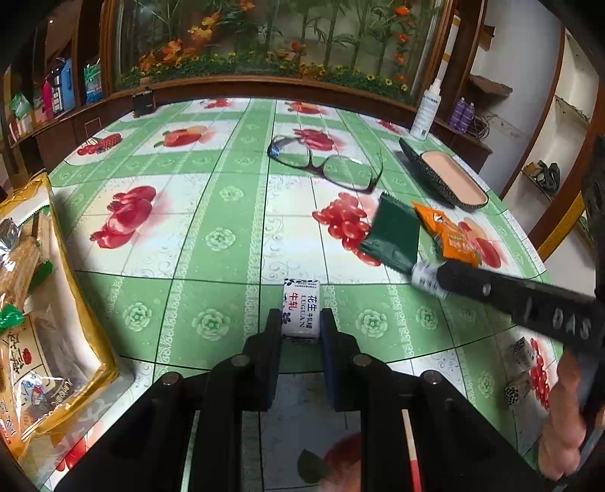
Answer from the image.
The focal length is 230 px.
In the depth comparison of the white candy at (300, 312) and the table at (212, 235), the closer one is the white candy.
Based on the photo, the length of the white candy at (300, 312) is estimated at 3.2 centimeters.
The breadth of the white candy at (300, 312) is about 2.0 centimeters.
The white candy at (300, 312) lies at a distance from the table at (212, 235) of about 9.8 centimeters.
